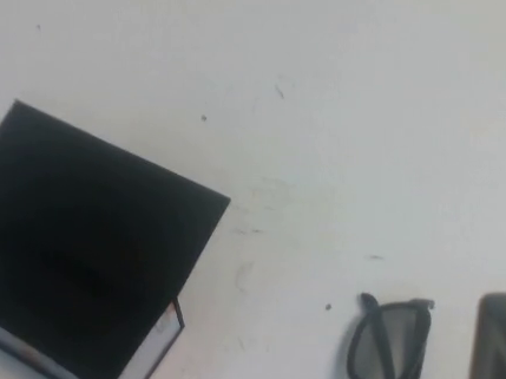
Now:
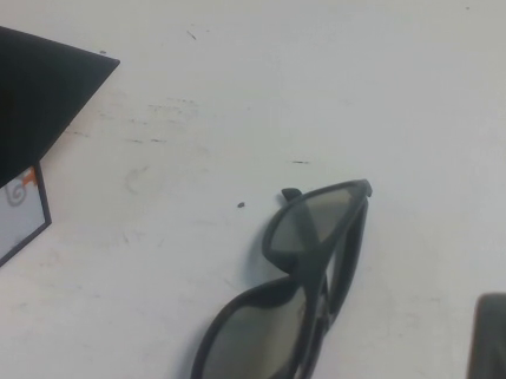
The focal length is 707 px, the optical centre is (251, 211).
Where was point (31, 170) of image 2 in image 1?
[171, 304]
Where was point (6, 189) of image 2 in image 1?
[155, 325]
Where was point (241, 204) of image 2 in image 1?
[328, 306]
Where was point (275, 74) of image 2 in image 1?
[355, 146]
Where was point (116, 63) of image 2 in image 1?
[228, 202]
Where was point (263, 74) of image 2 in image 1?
[344, 146]
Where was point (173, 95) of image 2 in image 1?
[268, 175]
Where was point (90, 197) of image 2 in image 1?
[210, 299]
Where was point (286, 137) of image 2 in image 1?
[364, 227]
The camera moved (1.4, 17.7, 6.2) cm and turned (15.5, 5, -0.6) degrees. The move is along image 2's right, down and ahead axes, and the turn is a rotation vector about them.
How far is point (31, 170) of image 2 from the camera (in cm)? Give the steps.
In image 1: (171, 304)
Lens distortion: small
Corrected for the turn = (171, 304) rotated by (-15.5, -5, 0.6) degrees = (96, 513)
Shift in y = 513 - 170 = 343 px
Pixels from centre = 513 - 211 = 302 px
Depth = (focal length * move down - pixels from centre * move ahead) / shift = (707 * 17.7 - 302 * 6.2) / 343 = (12513.9 - 1872.4) / 343 = 10641.5 / 343 = 31.0 cm
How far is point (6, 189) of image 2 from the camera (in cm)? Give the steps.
In image 1: (155, 325)
Lens distortion: small
Corrected for the turn = (155, 325) rotated by (-15.5, -5, 0.6) degrees = (77, 538)
Shift in y = 538 - 189 = 349 px
Pixels from centre = 538 - 211 = 327 px
Depth = (focal length * move down - pixels from centre * move ahead) / shift = (707 * 17.7 - 327 * 6.2) / 349 = (12513.9 - 2027.4) / 349 = 10486.5 / 349 = 30.0 cm
